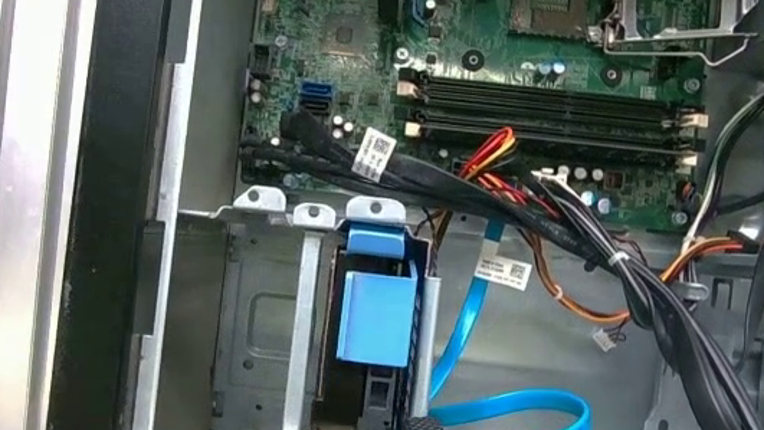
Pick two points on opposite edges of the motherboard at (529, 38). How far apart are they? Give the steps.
Physical size ≈ 22.8 cm
Opposite edges: (257, 15), (687, 52)
Apparent size = sqrt((687 - 257)^2 + (52 - 15)^2) = 432 px
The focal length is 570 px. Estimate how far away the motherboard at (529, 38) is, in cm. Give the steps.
Distance from the camera = focal length * physical size / apparent size = 570 * 22.8 / 432 = 30.1 cm
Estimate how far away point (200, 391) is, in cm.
28.5
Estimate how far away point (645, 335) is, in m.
0.318
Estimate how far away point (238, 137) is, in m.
0.308
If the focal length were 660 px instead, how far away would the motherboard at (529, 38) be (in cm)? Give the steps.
Distance from the camera = focal length * physical size / apparent size = 660 * 22.8 / 432 = 34.8 cm
